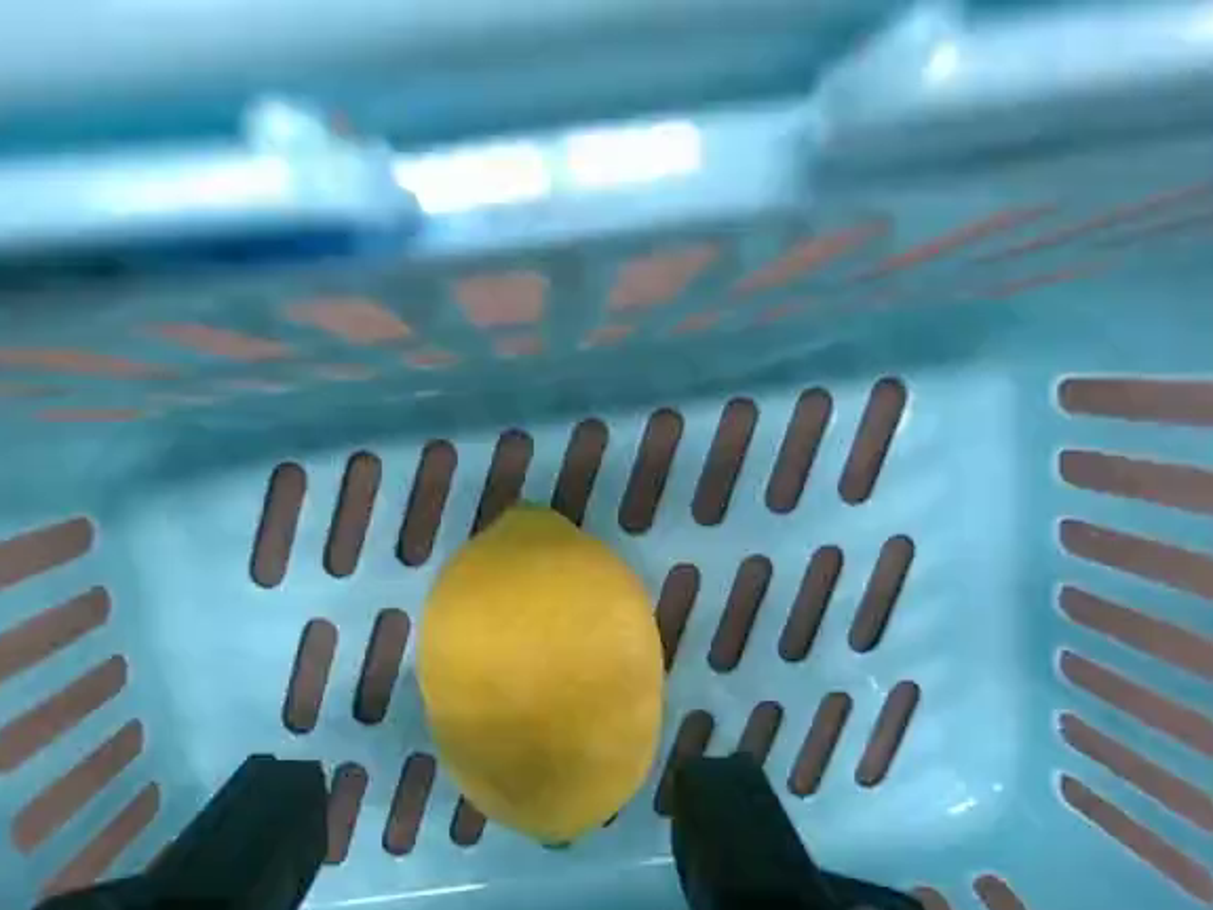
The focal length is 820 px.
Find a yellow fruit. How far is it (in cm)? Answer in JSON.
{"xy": [541, 672], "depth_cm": 19.0}
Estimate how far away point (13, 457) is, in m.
0.186
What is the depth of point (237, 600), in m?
0.241
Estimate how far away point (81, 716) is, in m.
0.205
